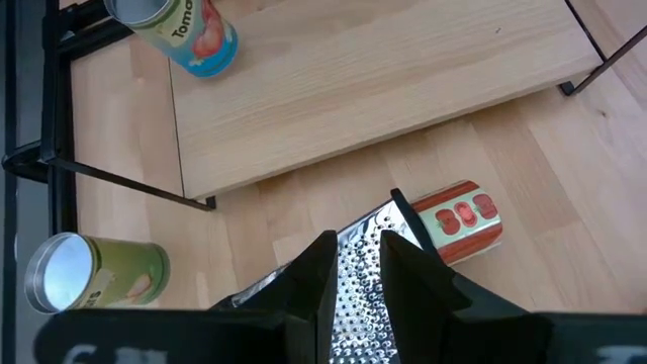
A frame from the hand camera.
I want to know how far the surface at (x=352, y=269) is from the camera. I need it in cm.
25.3 cm
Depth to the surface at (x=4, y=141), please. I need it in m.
0.424 m
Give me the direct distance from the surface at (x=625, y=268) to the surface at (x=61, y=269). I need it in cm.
47.9 cm
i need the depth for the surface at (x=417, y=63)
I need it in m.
0.315 m
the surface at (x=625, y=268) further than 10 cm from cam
Yes
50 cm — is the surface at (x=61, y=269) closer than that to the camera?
Yes
